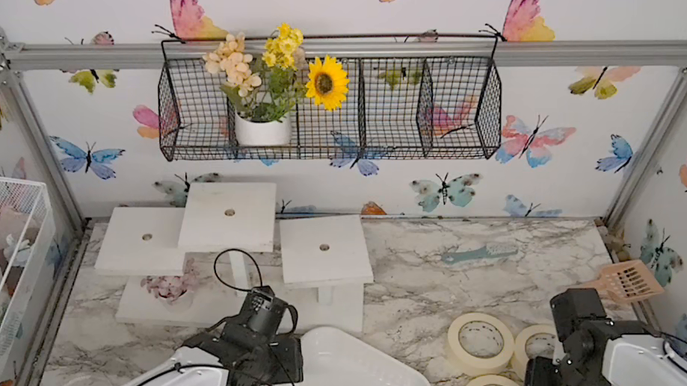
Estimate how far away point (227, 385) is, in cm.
64.6
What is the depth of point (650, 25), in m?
0.931
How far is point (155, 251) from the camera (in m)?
0.976
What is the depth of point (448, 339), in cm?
101.2
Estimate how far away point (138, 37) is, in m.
0.954
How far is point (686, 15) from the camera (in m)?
0.923
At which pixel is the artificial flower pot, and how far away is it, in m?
(267, 79), 0.880 m
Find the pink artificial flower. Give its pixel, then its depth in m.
(167, 287), 0.988 m
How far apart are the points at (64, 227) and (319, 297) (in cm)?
59.3
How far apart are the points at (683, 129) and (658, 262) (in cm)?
25.8
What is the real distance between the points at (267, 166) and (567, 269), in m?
0.655
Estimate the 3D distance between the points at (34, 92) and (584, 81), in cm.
99.8
